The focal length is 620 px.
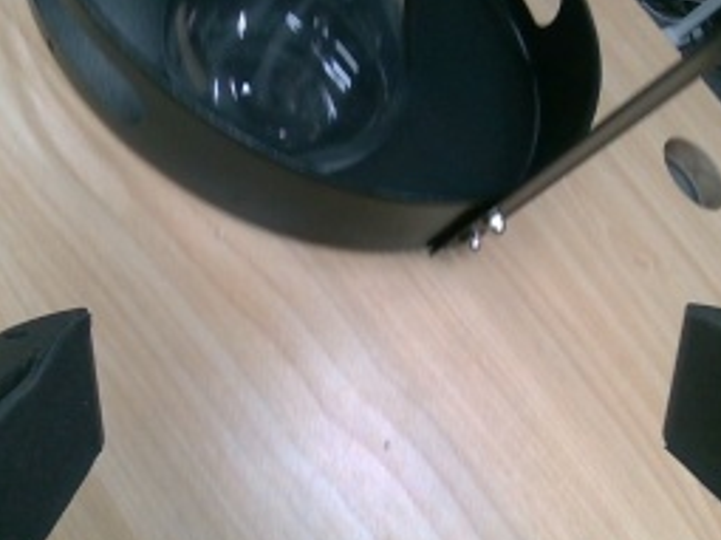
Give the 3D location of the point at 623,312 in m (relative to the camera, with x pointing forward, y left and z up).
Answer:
(0.292, -0.122, -0.020)

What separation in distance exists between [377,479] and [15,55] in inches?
7.40

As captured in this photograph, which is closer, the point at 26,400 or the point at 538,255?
the point at 26,400

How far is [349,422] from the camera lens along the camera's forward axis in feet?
0.673

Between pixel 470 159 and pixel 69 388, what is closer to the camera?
pixel 69 388

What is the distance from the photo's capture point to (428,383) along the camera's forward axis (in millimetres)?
226

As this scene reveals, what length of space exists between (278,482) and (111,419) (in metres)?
0.053

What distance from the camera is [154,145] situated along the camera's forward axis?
0.200 metres

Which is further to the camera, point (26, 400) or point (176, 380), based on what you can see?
point (176, 380)

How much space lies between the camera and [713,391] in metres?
0.083

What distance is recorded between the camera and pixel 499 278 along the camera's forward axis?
26.4cm

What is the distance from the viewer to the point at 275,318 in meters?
0.208

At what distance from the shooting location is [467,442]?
0.732ft

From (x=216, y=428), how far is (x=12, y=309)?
0.225 feet

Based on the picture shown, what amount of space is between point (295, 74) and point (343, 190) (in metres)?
0.072

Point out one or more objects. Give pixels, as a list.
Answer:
- glass [284, 40]

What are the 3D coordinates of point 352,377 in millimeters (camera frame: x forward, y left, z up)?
(212, 3, -37)

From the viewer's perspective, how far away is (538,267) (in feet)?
0.911
